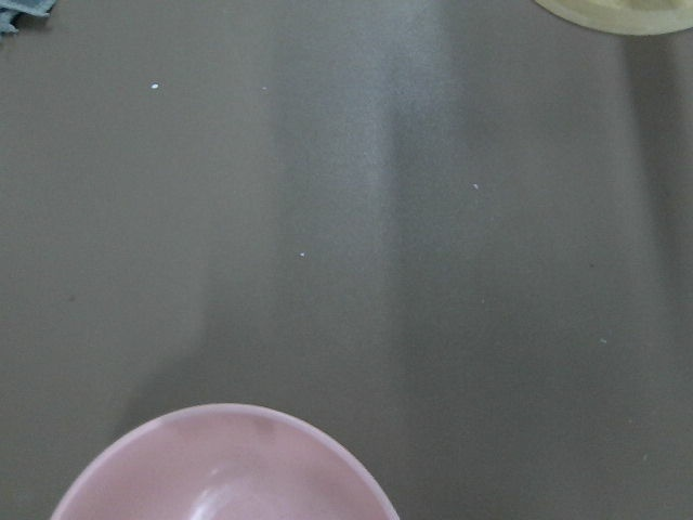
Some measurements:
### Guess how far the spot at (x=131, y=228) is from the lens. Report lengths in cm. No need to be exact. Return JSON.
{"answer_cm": 26}

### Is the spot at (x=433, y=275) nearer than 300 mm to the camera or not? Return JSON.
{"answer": true}

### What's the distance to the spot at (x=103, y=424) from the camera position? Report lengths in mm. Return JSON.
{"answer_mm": 238}

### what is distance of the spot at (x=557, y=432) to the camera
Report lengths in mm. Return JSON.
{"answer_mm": 220}

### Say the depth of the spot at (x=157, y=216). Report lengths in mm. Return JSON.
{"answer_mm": 260}

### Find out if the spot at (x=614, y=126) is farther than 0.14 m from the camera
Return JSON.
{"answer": true}

